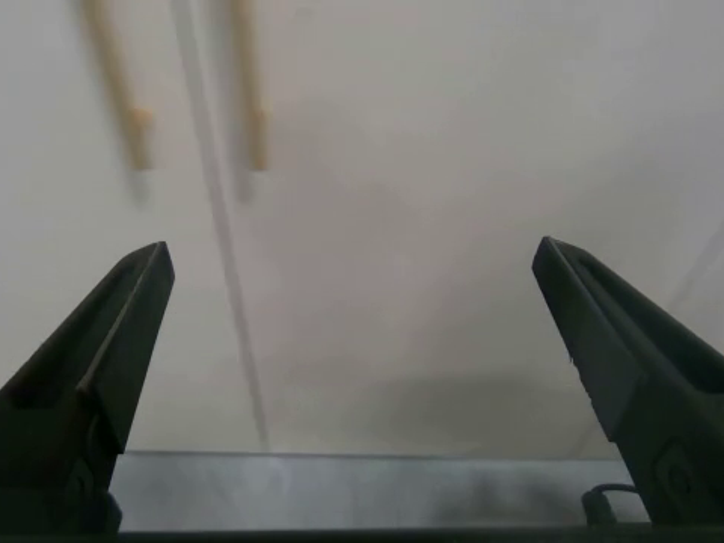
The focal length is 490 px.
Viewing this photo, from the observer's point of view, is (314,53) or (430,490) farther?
(430,490)

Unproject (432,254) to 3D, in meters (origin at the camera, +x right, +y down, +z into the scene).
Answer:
(0.055, -0.014, 0.397)

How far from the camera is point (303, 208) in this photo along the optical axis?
359 millimetres

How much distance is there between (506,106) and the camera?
1.031ft

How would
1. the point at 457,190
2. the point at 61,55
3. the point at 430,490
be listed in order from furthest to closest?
the point at 430,490, the point at 457,190, the point at 61,55

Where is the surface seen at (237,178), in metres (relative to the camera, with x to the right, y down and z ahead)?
(-0.087, -0.065, 0.337)

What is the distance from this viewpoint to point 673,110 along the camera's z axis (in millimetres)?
324

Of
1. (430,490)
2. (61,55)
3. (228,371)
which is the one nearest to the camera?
(61,55)

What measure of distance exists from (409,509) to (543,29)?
64.1cm

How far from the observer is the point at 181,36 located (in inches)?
10.66

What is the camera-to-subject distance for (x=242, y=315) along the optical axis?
0.44 meters

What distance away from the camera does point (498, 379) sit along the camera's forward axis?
0.52 m

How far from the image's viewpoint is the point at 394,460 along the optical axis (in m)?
0.76

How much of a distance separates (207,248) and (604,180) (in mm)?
295

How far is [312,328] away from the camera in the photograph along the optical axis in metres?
0.45

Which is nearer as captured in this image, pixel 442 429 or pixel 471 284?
pixel 471 284

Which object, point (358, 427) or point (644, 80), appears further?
point (358, 427)

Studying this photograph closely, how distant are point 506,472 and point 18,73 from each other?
30.21 inches

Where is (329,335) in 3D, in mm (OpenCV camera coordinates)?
(-32, 61, 462)

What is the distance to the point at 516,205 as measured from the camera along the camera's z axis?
1.210ft

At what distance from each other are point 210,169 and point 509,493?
0.65 metres

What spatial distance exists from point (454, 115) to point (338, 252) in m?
0.14

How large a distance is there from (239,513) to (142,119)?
0.59 m
